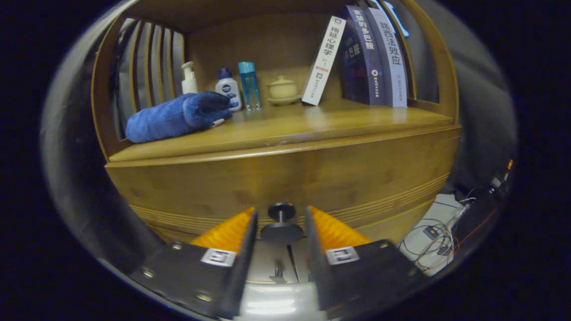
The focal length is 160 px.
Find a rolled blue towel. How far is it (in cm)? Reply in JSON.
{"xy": [177, 116], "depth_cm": 18.1}
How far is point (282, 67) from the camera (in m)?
0.43
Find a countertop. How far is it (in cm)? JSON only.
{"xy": [309, 124], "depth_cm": 17.0}
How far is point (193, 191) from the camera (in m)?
0.14
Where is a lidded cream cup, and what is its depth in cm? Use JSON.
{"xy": [283, 89], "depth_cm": 34.7}
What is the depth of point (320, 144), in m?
0.13
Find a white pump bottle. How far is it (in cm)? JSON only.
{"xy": [189, 78], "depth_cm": 34.2}
